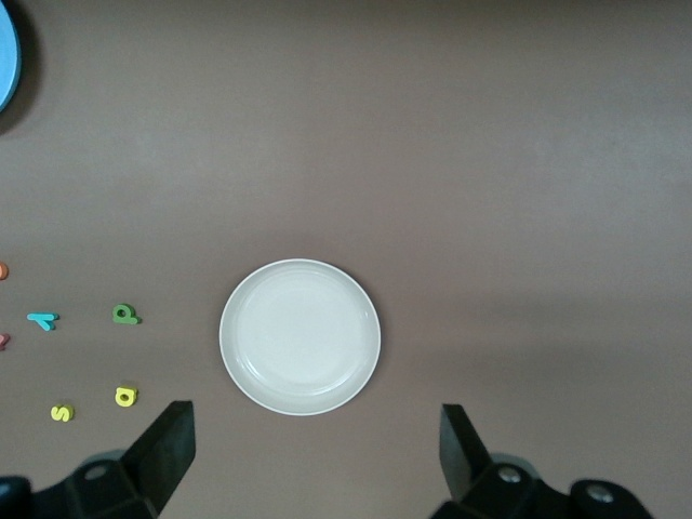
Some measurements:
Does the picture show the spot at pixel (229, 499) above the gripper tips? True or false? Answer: false
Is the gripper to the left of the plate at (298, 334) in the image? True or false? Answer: false
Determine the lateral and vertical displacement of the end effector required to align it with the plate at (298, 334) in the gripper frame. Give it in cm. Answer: left 4.9 centimetres, down 7.6 centimetres
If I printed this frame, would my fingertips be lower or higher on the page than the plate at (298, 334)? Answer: lower
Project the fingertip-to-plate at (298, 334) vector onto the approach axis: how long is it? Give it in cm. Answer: 36.3 centimetres
